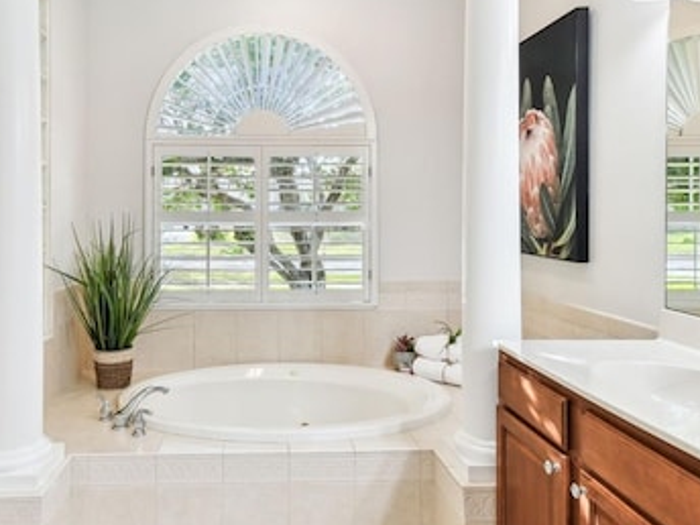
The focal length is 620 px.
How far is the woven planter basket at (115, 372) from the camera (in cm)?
294.7
